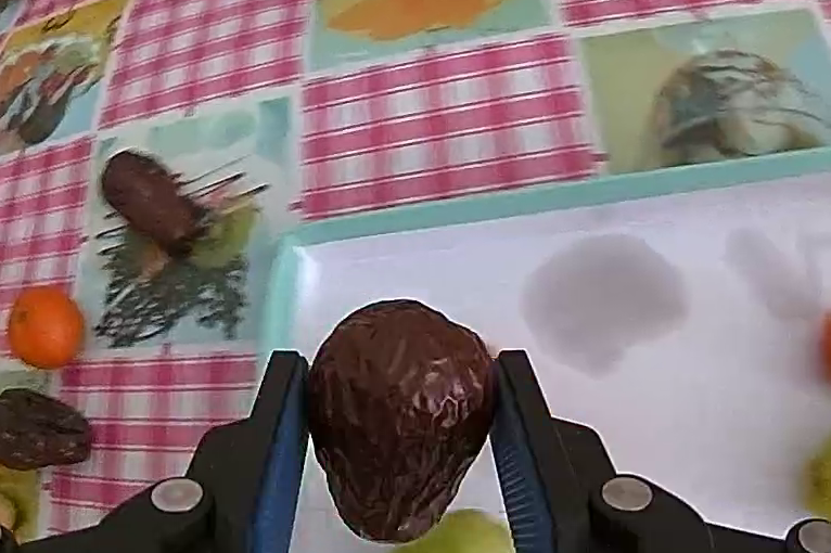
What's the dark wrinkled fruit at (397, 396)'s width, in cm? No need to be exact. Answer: 3 cm
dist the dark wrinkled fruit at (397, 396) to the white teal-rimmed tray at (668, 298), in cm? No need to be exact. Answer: 15 cm
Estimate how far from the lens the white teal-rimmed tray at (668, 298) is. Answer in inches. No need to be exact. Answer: 9 in
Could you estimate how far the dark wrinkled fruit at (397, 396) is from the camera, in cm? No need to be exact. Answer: 10 cm
